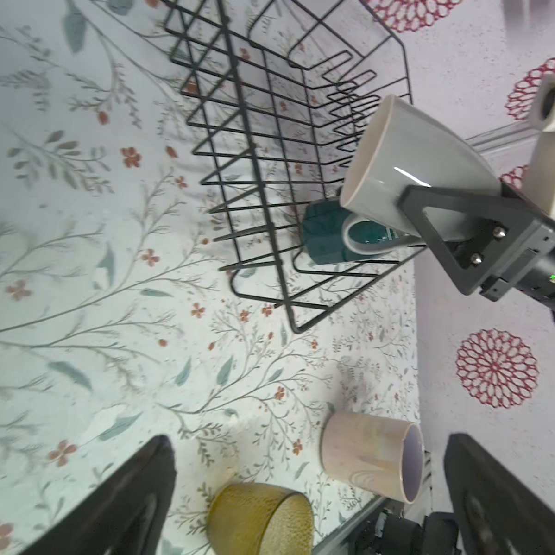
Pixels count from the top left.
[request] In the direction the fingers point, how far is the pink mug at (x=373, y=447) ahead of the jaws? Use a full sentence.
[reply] Looking down the gripper's axis, the fingertips are behind the pink mug at (x=373, y=447) by 7.6 in.
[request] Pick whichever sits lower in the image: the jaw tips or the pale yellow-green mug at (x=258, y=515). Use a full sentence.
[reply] In the image, the pale yellow-green mug at (x=258, y=515) appears lower than the jaw tips.
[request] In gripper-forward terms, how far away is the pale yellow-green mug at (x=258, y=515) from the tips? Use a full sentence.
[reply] In the gripper's forward direction, the gap from the tips to the pale yellow-green mug at (x=258, y=515) measures 3.2 in.
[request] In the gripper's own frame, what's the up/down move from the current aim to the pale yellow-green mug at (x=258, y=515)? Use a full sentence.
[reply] The TCP, moving up or down in the tool frame to center on the pale yellow-green mug at (x=258, y=515), needs to go 7.3 in down.
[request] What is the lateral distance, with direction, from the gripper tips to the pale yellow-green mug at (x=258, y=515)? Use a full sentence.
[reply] The lateral move that lines the hand up with the pale yellow-green mug at (x=258, y=515) is 1.6 in to the left.
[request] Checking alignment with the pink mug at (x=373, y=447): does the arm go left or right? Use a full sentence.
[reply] Relative to the end effector, the pink mug at (x=373, y=447) falls on the right.
